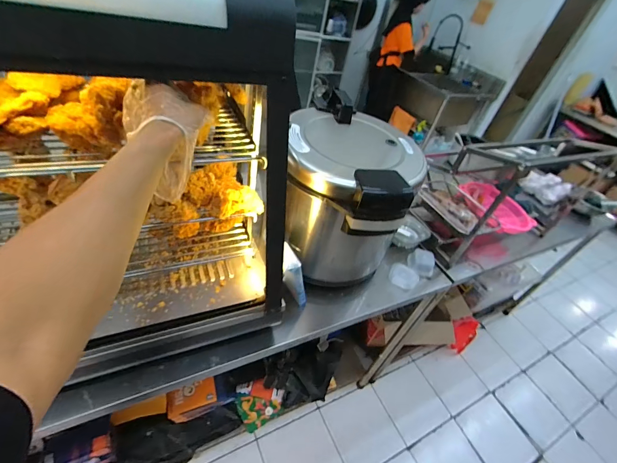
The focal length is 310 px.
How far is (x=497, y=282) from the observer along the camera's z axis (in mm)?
1825

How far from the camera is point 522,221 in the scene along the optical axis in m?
1.26

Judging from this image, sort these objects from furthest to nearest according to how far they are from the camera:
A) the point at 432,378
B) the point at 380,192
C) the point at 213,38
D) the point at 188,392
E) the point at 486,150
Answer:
the point at 432,378, the point at 188,392, the point at 486,150, the point at 380,192, the point at 213,38

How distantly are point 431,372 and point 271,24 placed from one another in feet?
5.99

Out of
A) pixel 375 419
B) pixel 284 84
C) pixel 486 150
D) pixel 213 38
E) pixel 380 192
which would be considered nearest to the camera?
pixel 213 38

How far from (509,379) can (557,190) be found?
1.10m

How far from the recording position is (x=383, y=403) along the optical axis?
1521 millimetres

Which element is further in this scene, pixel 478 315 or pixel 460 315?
pixel 478 315

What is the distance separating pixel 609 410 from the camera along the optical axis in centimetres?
170.0

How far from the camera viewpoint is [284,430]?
4.458 feet

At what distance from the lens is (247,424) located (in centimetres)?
122.7

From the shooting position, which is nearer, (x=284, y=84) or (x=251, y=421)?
(x=284, y=84)

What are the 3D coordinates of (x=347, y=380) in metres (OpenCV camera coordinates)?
(0.194, 0.731, 1.522)

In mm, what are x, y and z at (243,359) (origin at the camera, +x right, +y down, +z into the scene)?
(-146, 286, 691)

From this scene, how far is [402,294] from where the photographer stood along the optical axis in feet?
3.11

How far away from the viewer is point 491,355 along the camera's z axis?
6.171ft

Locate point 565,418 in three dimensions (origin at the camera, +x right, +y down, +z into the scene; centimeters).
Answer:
(135.1, 98.5, 162.6)

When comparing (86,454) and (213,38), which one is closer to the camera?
(213,38)

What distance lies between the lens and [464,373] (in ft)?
5.76

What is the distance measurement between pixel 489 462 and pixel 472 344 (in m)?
0.63

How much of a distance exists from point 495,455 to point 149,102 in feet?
6.22

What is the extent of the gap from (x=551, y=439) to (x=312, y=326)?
5.019ft

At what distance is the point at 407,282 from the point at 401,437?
927 millimetres
